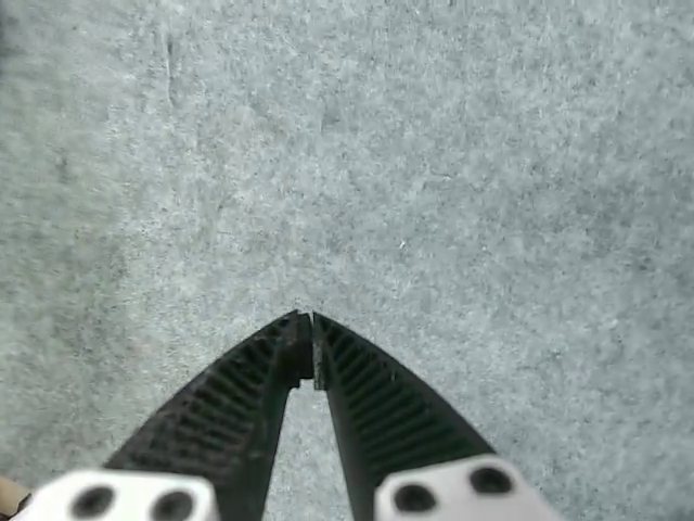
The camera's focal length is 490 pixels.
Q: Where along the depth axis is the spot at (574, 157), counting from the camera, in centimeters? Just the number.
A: 22.2
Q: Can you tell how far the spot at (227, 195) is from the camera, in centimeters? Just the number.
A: 23.8
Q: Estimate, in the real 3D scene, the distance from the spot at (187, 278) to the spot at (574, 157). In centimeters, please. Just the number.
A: 19.2
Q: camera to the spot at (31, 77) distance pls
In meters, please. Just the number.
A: 0.235
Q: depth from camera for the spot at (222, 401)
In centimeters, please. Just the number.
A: 9.8
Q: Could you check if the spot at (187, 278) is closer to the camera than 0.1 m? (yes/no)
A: No
